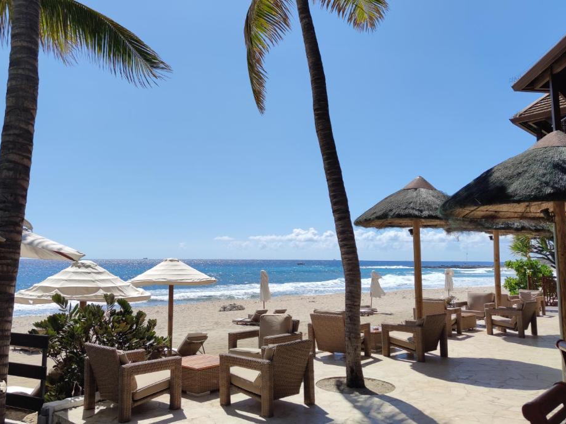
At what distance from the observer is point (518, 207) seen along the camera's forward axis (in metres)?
6.23

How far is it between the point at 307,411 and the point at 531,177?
3494 millimetres

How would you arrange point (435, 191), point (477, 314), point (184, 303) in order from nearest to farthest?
point (435, 191) → point (477, 314) → point (184, 303)

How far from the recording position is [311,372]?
482cm

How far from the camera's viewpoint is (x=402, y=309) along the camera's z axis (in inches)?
729

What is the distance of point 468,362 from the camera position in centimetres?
672

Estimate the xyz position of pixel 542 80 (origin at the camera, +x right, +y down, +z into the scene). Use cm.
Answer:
(565, -287, 921)

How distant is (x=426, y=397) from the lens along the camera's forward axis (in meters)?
4.92

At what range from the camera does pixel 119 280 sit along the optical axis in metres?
7.71

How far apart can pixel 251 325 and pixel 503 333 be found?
7.21 metres

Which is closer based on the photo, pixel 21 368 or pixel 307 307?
pixel 21 368

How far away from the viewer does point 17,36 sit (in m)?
3.91

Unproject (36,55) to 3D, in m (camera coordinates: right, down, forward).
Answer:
(-2.30, -1.46, 3.98)

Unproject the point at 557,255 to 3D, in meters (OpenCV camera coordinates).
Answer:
(3.31, 0.53, 5.11)

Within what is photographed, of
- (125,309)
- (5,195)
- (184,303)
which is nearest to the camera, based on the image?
(5,195)

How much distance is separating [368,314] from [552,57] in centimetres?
1011

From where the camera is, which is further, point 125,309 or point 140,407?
point 125,309

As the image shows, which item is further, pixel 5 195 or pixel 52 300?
pixel 52 300

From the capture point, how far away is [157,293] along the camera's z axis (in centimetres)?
3817

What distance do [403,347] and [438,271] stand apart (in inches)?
3059

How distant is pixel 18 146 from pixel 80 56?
11.4 feet

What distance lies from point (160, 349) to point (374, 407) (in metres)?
2.94

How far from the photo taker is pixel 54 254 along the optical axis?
5128 millimetres
